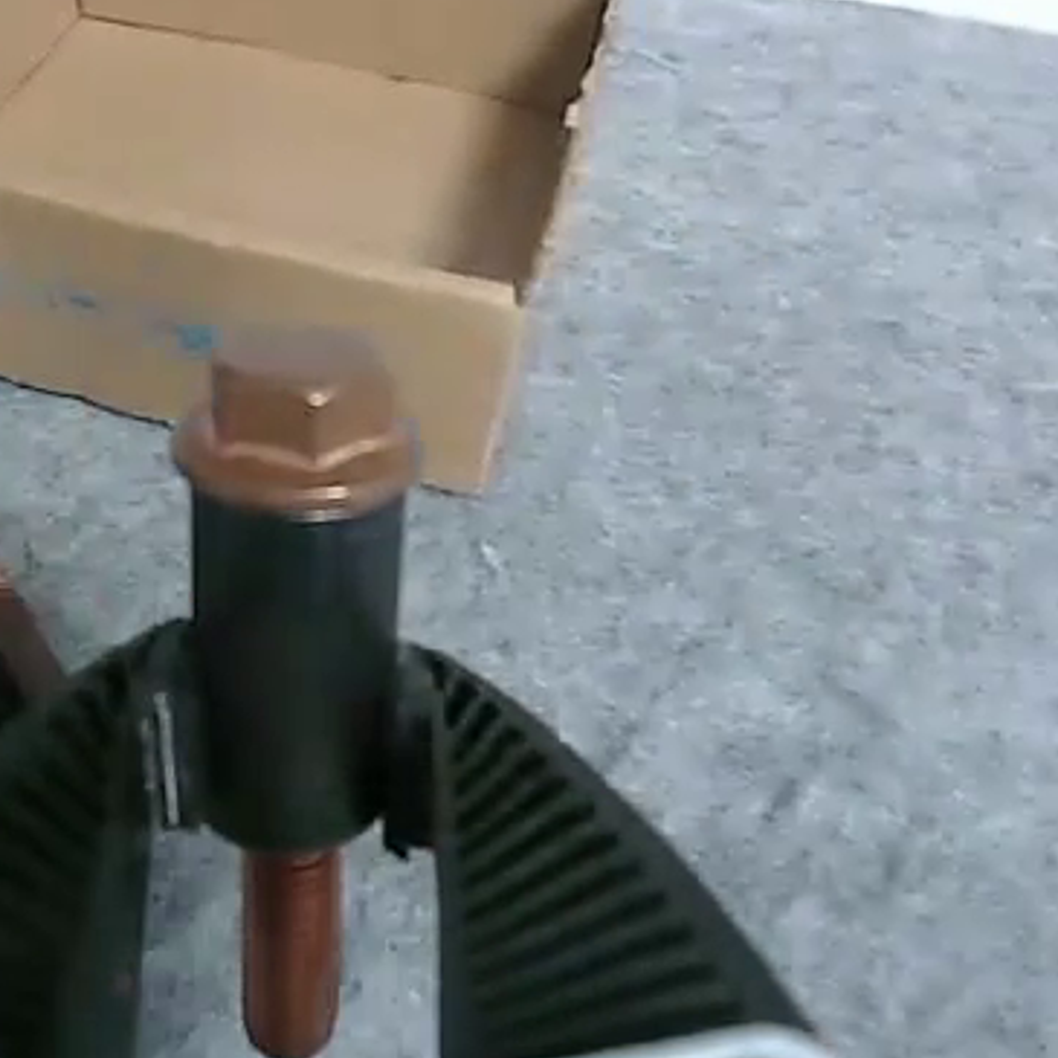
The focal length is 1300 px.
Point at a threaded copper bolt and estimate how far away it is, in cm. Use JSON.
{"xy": [291, 888], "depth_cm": 12.7}
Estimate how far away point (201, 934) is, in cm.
19.6
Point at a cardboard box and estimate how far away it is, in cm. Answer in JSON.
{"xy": [189, 100], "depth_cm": 35.2}
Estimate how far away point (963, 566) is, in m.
0.257
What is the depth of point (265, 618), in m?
0.113
